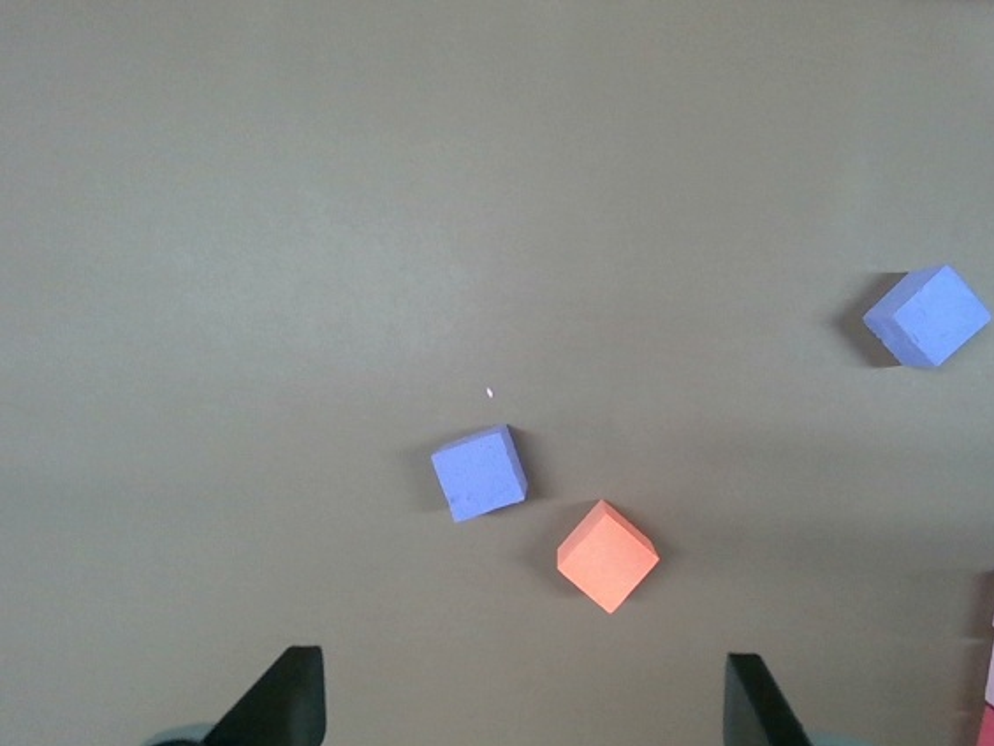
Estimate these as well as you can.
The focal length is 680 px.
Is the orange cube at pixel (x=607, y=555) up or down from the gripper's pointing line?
Down.
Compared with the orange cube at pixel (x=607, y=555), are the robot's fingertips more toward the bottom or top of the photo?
Bottom.
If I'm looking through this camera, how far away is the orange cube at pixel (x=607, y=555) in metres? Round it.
0.57 m.
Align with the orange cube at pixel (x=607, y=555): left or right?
Right.
